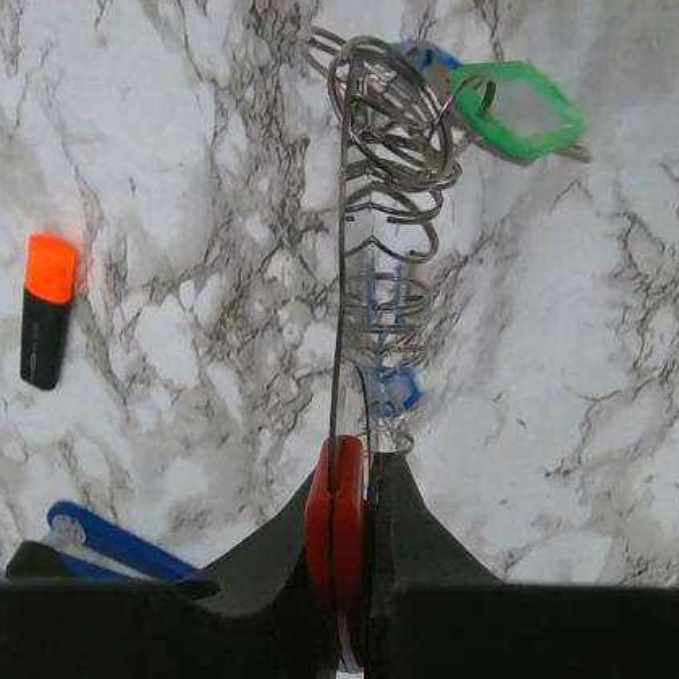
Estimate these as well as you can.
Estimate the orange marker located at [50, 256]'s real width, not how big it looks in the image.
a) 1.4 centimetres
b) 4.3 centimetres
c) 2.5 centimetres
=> c
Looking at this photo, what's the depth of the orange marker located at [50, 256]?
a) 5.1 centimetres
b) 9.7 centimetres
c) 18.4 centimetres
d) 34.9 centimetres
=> d
